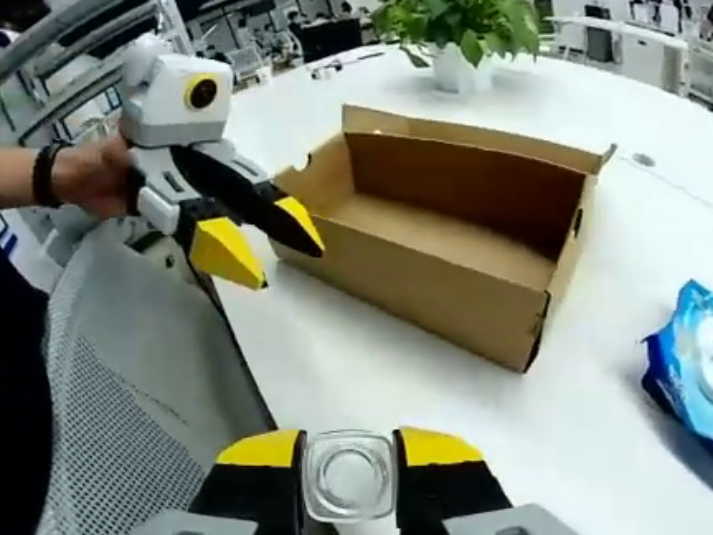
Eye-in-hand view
Question: I'm trying to figure out how much farther back the surface at (590,61) is than the potted plant near (462,20). Any idea in centimetres? Reply in plain English.
Answer: The extra depth of the surface at (590,61) over the potted plant near (462,20) is 232.0 centimetres.

Question: Is it the case that the surface at (368,263) lies farther from the camera than the white table near (561,416)?
Answer: yes

Question: Is the surface at (415,519) more remote from the camera than the surface at (266,370)?
Answer: no

Question: The surface at (580,473) and the surface at (570,104): which is further from the camera? Reply in plain English.
Answer: Ranking the surface at (580,473) and the surface at (570,104) by depth, the farther comes out as the surface at (570,104).

Question: Depth to the surface at (599,184), please. Give it in centimetres. Reply in plain English.
Answer: The estimated depth of the surface at (599,184) from the camera is 36.4 centimetres.

Question: Distance from the potted plant near (462,20) to the white table near (561,416) in centimetres? Reply in plain English.
Answer: The white table near (561,416) and the potted plant near (462,20) are 68.8 centimetres apart.

